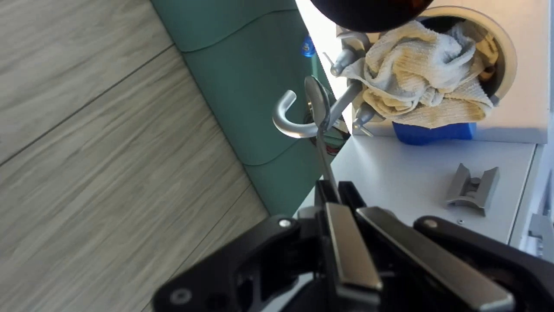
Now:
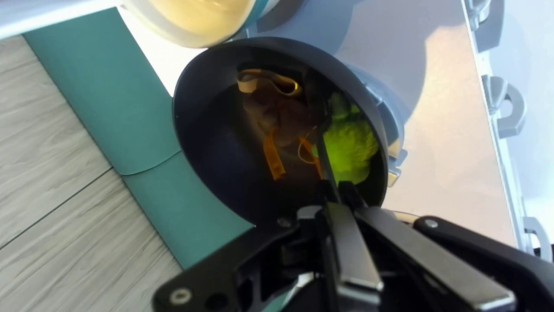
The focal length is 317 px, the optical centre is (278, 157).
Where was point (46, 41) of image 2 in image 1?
out of view
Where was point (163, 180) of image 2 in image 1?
[220, 60]
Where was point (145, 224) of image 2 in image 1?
[202, 103]
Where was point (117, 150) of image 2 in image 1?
[180, 26]
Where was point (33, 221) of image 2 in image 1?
[113, 83]
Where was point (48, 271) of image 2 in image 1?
[127, 128]
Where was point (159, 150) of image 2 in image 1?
[218, 28]
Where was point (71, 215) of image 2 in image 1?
[142, 84]
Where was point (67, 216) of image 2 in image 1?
[139, 84]
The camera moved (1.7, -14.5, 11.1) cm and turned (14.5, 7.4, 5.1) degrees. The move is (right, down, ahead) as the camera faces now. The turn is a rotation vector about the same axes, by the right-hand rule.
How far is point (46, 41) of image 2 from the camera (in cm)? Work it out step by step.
Same point in image 1: out of view, so can't triangulate
Depth by eye ≈ 114.8 cm
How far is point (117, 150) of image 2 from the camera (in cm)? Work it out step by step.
Same point in image 1: (180, 26)
Lens distortion: small
With the camera's turn undone = (180, 26) rotated by (-14.5, -7.4, -5.1) degrees = (133, 119)
Shift in y = 119 - 150 = -31 px
Pixels from centre = 119 - 157 = -38 px
Depth = (focal length * move down - pixels from centre * move ahead) / shift = (317 * (-14.5) - (-38) * 11.1) / (-31) = (-4596.5 - (-421.8)) / (-31) = -4174.7 / (-31) = 134.7 cm
